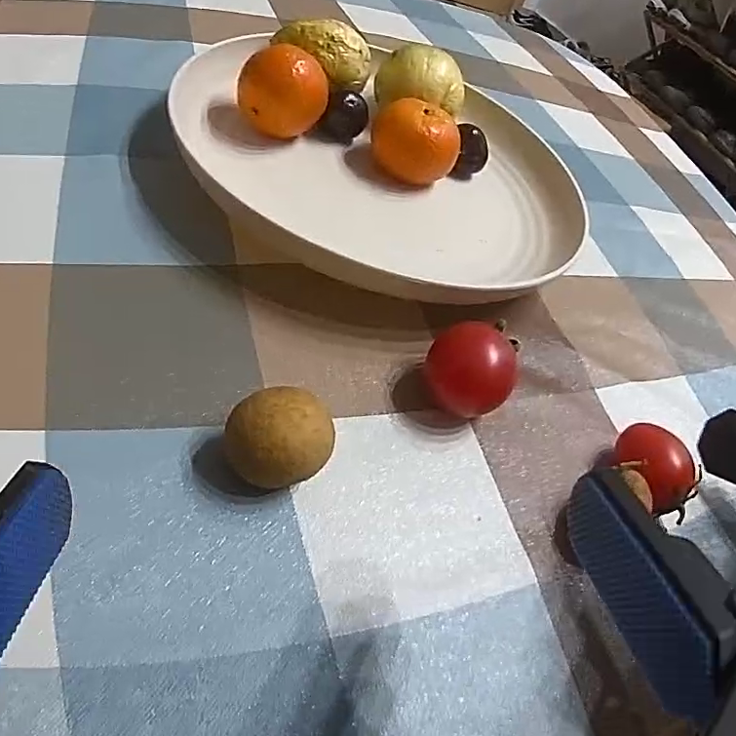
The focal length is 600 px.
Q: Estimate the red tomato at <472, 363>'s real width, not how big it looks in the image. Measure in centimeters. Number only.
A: 3.1
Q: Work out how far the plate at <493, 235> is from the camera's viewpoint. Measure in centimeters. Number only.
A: 26.8
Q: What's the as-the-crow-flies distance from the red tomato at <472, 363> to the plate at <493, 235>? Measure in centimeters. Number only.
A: 10.8
